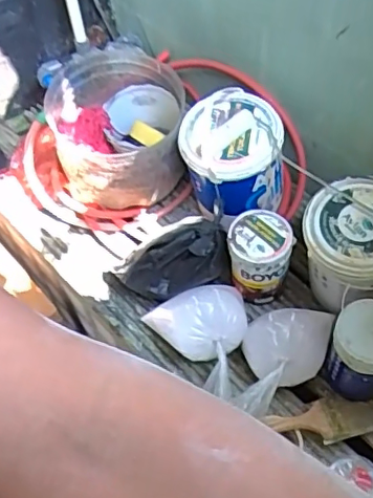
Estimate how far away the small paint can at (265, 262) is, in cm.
103.6
